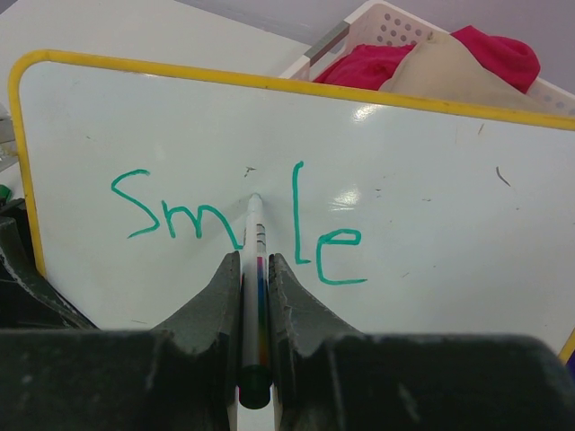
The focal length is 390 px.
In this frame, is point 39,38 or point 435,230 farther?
point 39,38

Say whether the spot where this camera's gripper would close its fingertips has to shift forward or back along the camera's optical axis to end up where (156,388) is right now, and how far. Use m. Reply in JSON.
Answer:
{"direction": "back", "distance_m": 0.111}

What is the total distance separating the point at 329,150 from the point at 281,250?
64mm

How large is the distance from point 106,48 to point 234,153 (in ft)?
1.47

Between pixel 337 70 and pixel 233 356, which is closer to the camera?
pixel 233 356

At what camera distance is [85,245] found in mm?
234

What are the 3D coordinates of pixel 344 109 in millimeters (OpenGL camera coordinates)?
(28, 53, -196)

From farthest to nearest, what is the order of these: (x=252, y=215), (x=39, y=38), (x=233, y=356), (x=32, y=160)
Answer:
(x=39, y=38), (x=32, y=160), (x=252, y=215), (x=233, y=356)

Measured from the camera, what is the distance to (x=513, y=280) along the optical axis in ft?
0.74

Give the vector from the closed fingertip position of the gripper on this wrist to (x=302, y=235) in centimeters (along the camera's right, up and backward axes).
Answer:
(2.0, 0.6, -7.5)

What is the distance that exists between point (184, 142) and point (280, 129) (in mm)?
52

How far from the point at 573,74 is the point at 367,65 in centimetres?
24.8

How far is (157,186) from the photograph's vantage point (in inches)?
8.53

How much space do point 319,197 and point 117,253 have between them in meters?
0.13

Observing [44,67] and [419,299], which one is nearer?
[44,67]

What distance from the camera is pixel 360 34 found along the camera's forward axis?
499 millimetres

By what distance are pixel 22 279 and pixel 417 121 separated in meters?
0.25

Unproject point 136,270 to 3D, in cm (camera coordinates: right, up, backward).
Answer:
(-9.6, -3.5, -24.0)

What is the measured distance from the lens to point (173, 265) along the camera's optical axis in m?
0.24

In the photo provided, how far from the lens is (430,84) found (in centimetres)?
38.5

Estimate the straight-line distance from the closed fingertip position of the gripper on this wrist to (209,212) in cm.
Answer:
8.2

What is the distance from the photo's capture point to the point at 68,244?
0.23 m

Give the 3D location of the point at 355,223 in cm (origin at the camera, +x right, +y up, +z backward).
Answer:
(3.7, -0.4, -21.9)

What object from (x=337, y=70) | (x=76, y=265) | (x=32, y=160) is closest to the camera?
(x=32, y=160)

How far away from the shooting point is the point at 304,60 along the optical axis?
431 millimetres

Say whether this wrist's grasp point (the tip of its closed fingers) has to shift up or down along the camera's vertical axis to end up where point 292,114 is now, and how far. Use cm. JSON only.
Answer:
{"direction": "up", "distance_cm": 6.9}

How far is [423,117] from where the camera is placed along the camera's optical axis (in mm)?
195
